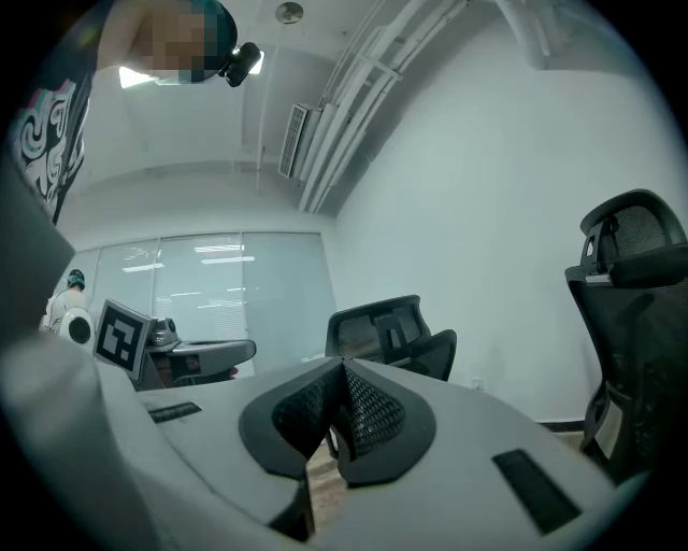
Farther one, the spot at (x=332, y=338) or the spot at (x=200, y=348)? the spot at (x=332, y=338)
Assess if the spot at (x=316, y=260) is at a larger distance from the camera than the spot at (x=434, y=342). yes
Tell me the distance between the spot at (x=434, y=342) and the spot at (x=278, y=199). approximately 2.54 meters
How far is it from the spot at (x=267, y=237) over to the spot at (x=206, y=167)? approximately 1.60 meters
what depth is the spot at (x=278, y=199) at approximately 2.20 meters
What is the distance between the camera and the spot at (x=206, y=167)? approximately 1.76 meters
